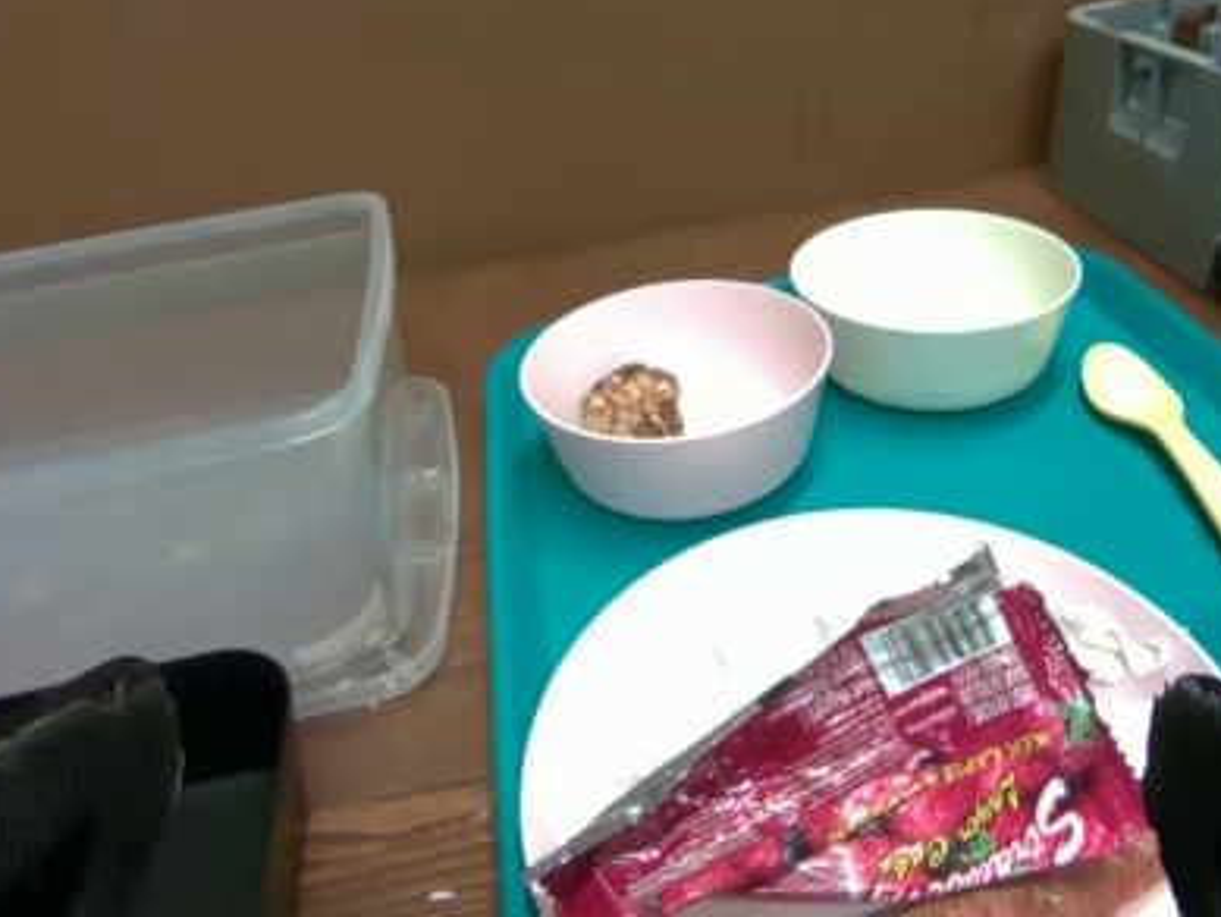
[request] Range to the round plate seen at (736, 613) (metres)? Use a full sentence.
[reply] In camera coordinates, the round plate seen at (736, 613) has a depth of 0.309 m.
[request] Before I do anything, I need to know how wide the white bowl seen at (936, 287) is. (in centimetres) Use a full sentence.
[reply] The breadth of the white bowl seen at (936, 287) is about 9.3 cm.
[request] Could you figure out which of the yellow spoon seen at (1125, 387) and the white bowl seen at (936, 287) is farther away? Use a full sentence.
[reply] Looking at the yellow spoon seen at (1125, 387) and the white bowl seen at (936, 287), the one further back is the white bowl.
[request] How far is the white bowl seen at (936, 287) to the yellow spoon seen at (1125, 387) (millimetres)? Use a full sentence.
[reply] The Euclidean distance from the white bowl seen at (936, 287) to the yellow spoon seen at (1125, 387) measures 106 mm.
